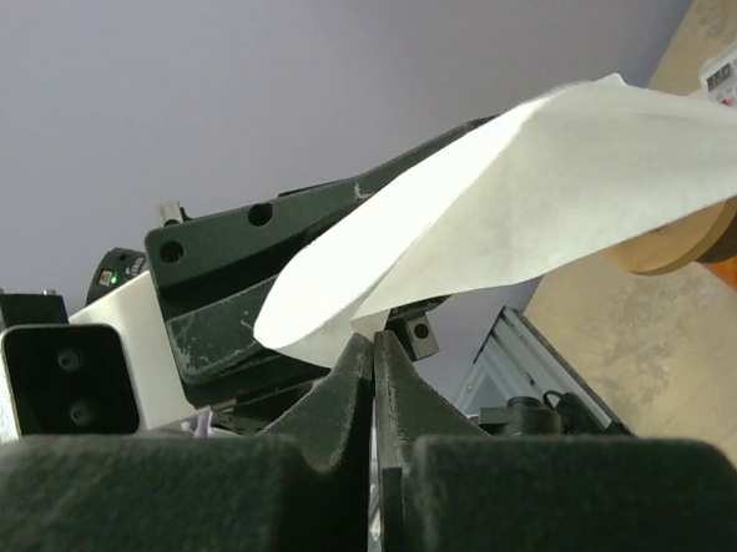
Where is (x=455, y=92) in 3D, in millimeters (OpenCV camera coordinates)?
(103, -215, 636)

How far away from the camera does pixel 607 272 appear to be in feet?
1.993

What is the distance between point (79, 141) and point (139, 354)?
491 mm

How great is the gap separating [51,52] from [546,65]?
53.9cm

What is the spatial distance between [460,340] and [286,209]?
2.106 feet

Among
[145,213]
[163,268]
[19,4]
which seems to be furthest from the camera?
[145,213]

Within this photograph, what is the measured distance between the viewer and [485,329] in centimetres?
78.7

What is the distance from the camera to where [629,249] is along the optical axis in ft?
1.283

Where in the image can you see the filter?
[539, 202]

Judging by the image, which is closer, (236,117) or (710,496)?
(710,496)

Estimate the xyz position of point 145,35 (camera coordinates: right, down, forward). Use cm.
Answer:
(-22.8, -24.6, 56.0)

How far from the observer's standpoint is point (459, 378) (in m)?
0.813

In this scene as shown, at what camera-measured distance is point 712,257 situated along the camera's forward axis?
377 millimetres

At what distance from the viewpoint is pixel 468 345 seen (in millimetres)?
793

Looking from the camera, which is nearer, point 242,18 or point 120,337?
point 120,337

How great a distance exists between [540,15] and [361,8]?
0.682 feet

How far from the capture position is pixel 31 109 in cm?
57.0

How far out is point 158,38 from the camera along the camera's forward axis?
562 millimetres
